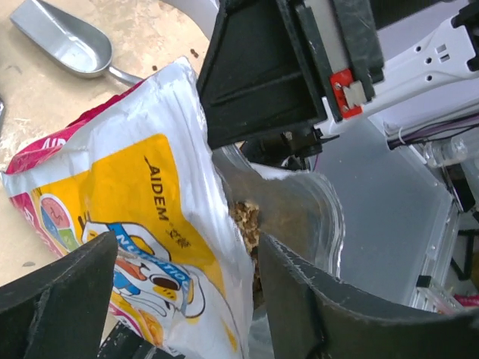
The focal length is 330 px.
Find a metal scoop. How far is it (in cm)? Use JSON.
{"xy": [75, 43], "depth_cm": 49.9}
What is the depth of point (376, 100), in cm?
41.2
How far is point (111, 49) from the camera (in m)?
0.486
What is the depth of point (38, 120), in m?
0.455
